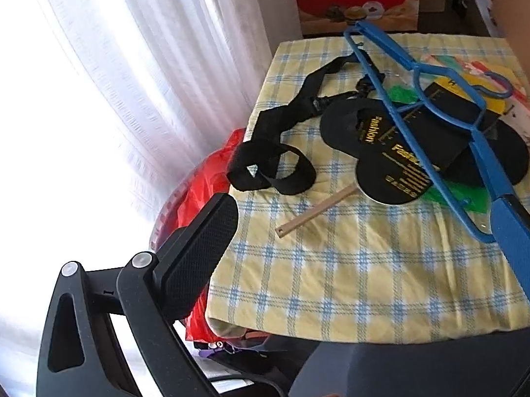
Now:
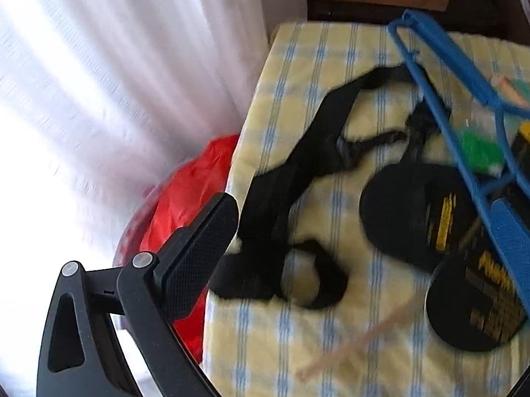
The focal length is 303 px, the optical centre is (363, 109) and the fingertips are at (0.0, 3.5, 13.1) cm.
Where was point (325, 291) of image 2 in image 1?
[300, 173]
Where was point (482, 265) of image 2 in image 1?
[395, 148]
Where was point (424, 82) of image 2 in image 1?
[365, 60]
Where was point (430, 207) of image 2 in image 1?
[363, 123]
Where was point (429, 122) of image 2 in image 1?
[368, 82]
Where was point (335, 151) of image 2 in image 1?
[311, 106]
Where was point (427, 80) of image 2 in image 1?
[367, 59]
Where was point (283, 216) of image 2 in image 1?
[277, 137]
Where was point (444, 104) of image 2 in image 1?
[379, 71]
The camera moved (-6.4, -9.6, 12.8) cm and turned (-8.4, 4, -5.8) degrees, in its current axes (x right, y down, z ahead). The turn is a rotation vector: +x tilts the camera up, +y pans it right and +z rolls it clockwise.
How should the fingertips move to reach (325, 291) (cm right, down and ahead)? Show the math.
Same point in image 1: (300, 173)
Lens distortion: too large to triangulate
Estimated depth ≈ 16.2 cm
Right of the camera ≈ -2.3 cm
Down from the camera ≈ 11.3 cm
From the fingertips = (right, down, depth) − fingertips = (-2.3, 11.3, 16.2) − (0.0, 3.5, 13.1) = (-2.3, 7.8, 3.1) cm
Between the fingers? no
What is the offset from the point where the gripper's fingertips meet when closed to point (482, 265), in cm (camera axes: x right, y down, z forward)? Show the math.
Same point in image 1: (395, 148)
Lens distortion: too large to triangulate
Estimated depth ≈ 15.7 cm
Right of the camera ≈ 7.2 cm
Down from the camera ≈ 9.5 cm
From the fingertips = (right, down, depth) − fingertips = (7.2, 9.5, 15.7) − (0.0, 3.5, 13.1) = (7.2, 6.0, 2.6) cm
Between the fingers? no
